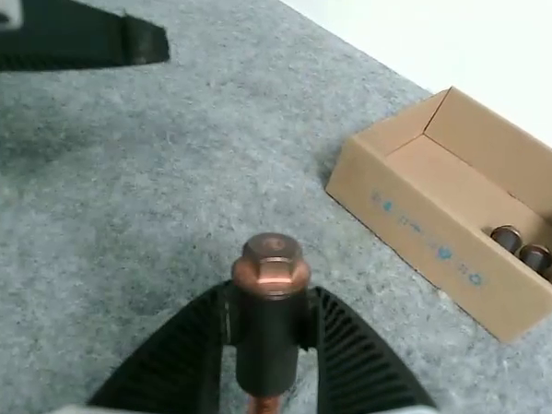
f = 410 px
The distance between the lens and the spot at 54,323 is 19.2 cm.
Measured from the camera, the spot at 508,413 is 20.9 cm away.
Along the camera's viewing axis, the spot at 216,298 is 11.4 cm out.
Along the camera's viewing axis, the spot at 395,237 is 26.5 cm out.
